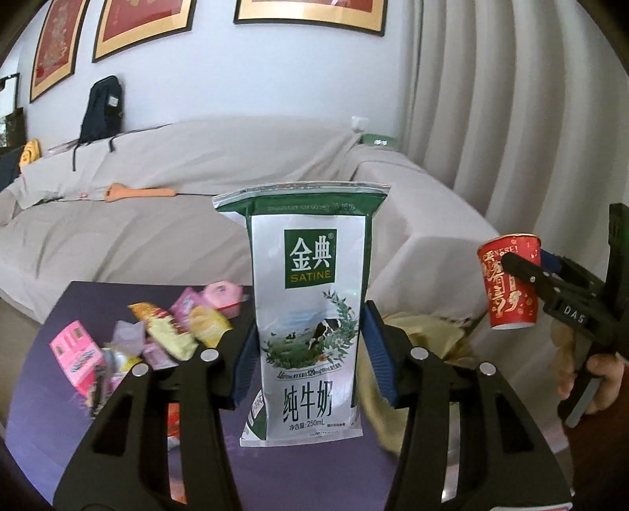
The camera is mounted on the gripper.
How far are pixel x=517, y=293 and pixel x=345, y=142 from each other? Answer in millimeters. 833
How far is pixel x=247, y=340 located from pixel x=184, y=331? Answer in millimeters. 277
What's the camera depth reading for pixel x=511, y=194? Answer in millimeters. 398
